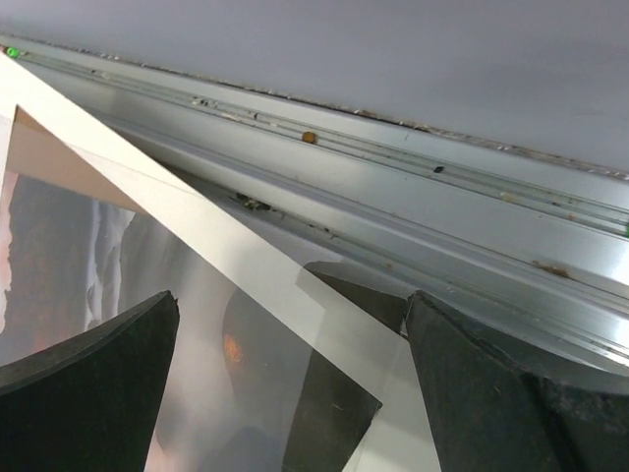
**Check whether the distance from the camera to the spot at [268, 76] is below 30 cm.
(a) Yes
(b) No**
(a)

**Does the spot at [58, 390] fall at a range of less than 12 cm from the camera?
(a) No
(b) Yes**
(b)

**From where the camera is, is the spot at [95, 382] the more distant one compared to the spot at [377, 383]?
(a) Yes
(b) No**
(b)

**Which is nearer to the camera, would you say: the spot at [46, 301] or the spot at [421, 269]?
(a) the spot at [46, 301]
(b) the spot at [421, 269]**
(b)

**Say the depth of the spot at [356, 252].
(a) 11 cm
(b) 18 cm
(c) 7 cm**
(b)

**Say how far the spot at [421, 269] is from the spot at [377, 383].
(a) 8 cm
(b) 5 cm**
(b)

